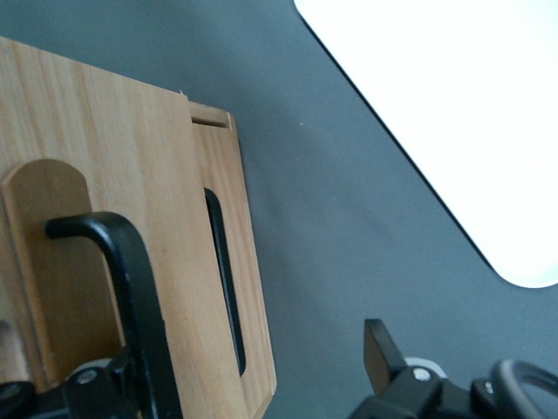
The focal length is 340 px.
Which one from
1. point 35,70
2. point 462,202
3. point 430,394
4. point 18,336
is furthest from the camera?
point 462,202

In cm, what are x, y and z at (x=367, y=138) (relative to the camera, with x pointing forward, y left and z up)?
(34.6, -8.7, 7.4)

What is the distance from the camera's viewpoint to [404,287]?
357mm

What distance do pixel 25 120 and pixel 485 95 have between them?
1.119 ft

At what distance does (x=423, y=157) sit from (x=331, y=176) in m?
0.09

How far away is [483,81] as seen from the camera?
303 mm

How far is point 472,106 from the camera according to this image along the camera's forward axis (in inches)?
12.15

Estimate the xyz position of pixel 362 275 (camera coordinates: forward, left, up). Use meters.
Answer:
(0.371, -0.087, -0.072)

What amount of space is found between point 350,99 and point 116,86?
23.9 centimetres

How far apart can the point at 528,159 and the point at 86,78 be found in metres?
0.35

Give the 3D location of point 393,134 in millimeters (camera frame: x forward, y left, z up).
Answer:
(338, -111, 76)

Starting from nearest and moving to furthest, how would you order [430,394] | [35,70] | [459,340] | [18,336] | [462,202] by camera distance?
[430,394] < [18,336] < [35,70] < [462,202] < [459,340]

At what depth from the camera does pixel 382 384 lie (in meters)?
0.11

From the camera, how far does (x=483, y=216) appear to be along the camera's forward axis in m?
0.32

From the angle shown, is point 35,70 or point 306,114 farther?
point 306,114

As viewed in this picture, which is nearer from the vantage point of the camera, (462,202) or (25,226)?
(25,226)

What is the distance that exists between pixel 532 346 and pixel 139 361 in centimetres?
36.9

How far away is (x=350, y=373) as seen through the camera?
1.294 ft

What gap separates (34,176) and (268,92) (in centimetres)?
28.5

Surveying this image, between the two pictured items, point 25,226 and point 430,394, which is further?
point 25,226

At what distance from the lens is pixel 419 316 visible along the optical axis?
35.7cm

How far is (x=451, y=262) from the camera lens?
13.30 inches

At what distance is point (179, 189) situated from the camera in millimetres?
208
